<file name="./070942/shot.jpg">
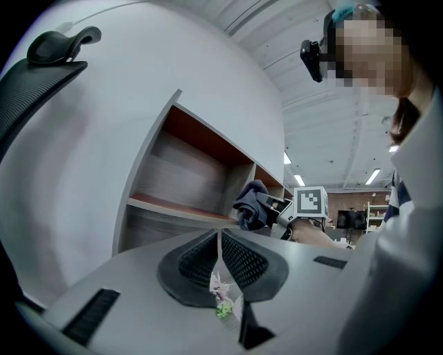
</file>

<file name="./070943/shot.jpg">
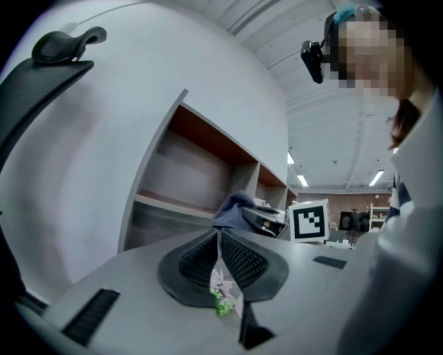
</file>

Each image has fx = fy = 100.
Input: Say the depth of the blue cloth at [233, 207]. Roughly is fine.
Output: 259 millimeters
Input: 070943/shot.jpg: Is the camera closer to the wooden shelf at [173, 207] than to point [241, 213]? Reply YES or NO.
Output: YES
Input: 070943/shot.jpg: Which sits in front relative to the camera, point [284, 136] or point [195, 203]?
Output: point [195, 203]
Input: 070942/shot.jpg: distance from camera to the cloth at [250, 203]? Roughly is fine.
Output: 285 millimeters
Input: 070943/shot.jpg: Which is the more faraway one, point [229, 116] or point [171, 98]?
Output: point [229, 116]
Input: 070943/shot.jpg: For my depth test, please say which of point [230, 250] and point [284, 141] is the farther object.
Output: point [284, 141]
